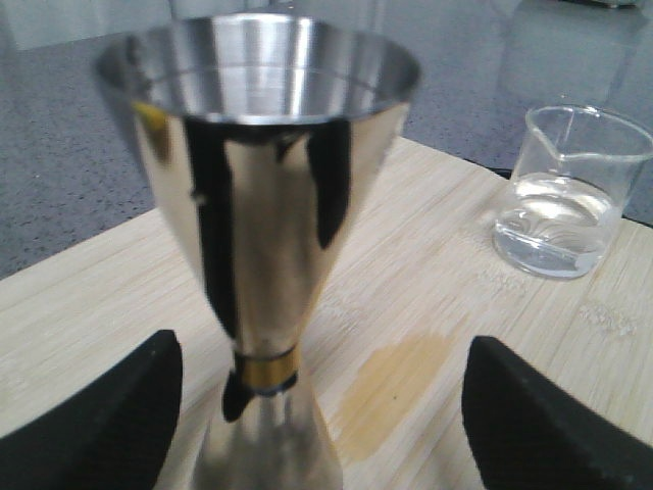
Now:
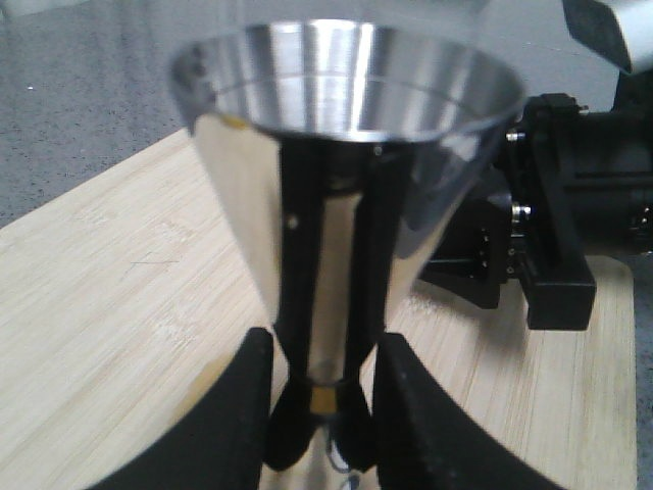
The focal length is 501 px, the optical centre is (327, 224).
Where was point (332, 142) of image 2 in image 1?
moved
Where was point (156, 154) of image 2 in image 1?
hidden
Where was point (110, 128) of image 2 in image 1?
hidden
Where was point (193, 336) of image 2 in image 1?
[358, 321]
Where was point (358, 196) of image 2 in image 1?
moved
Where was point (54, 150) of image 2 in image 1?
hidden
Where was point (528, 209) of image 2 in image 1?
out of view
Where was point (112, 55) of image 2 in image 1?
hidden
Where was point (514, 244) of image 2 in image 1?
out of view
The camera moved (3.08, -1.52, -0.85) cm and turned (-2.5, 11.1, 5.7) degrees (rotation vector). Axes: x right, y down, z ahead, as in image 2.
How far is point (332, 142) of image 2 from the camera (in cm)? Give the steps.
In image 1: it moved, so can't triangulate
Estimated depth: about 6.5 cm
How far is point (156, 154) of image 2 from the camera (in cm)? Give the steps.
In image 1: hidden, so can't triangulate
Estimated depth: about 30.4 cm
